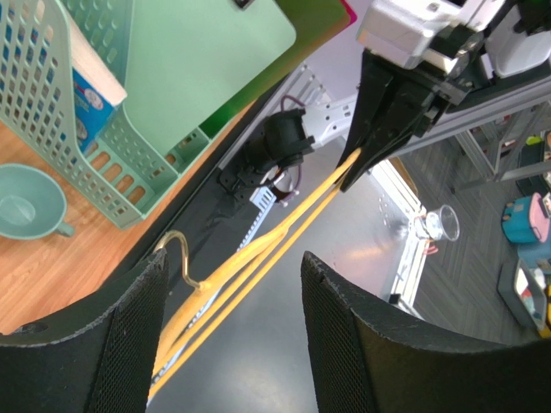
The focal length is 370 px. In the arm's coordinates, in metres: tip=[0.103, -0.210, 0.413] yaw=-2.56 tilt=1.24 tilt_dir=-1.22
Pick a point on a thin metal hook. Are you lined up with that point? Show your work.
Thin metal hook: pixel (173, 234)
Where the gripper would land if it went straight down: (59, 302)
Error right in the image: about 0.145 m
Error up in the image: about 0.107 m
Image right, in the arm's axes = (cos(yaw), sin(yaw)) = (cos(-2.56), sin(-2.56)) = (-0.836, -0.549)
Image up, in the arm's axes = (-sin(yaw), cos(yaw)) = (0.549, -0.836)
Move = error right * image right + error up * image up = 0.145 * (-0.836, -0.549) + 0.107 * (0.549, -0.836) = (-0.062, -0.169) m
New position = tip + move = (0.103, -0.210) + (-0.062, -0.169) = (0.041, -0.379) m
Length of the move = sqrt((-0.062)^2 + (-0.169)^2) = 0.180 m
Lined up (within 0.02 m)? 0.180 >= 0.02, so no
